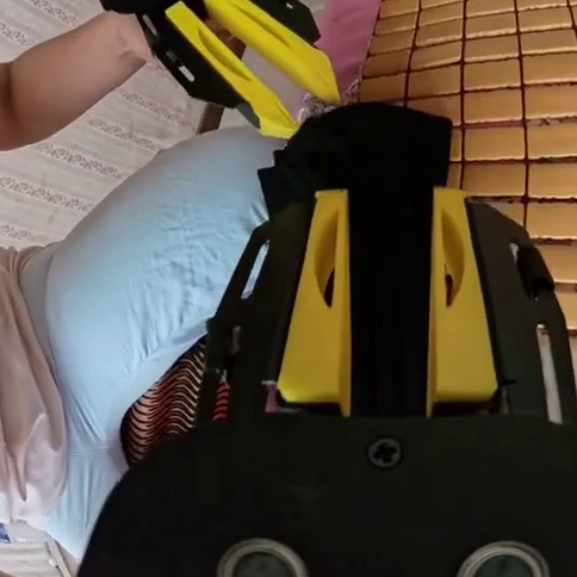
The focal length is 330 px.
Query: Quick one: depth of the spot at column 451, row 1?
Result: About 15.4cm.
Query: When you look at this picture and think about how far things are from the camera, which would you say is nearer, the spot at column 159, row 267 or the spot at column 340, row 38?
Result: The spot at column 340, row 38 is the nearer one.
Query: Can you measure the spot at column 451, row 1 to the spot at column 374, row 76?
Result: It's about 8.3cm.
Query: Verify: the spot at column 169, row 181 has smaller depth from the camera than the spot at column 289, row 342. (Y/N)
Result: N.
